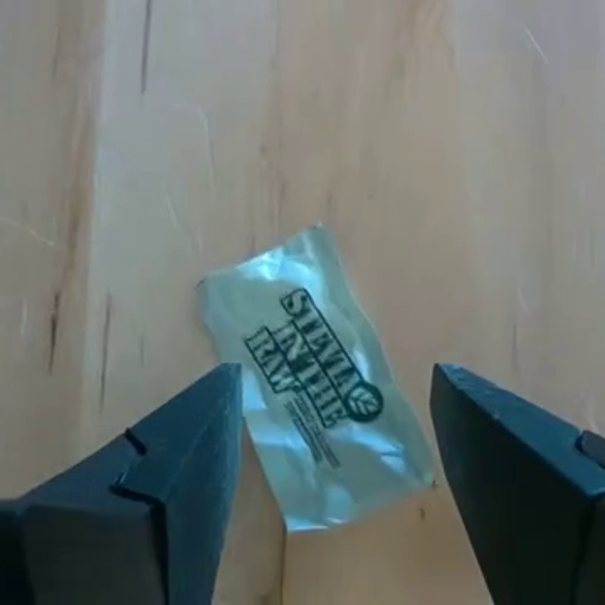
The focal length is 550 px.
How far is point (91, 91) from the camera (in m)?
0.136
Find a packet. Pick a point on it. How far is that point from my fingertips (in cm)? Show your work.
Where the fingertips would meet: at (352, 393), depth ≈ 10.9 cm
Packet: at (343, 454), depth ≈ 11.5 cm
Forward = object depth - fingertip depth = 11.5 - 10.9 = 0.6 cm
Right of the fingertips ≈ -0.1 cm
Down from the fingertips ≈ 1.4 cm
Straight-line distance = √(forward² + right² + down²) = √(0.6² + (-0.1)² + 1.4²) = 1.5 cm
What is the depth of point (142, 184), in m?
0.131
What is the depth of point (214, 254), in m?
0.127
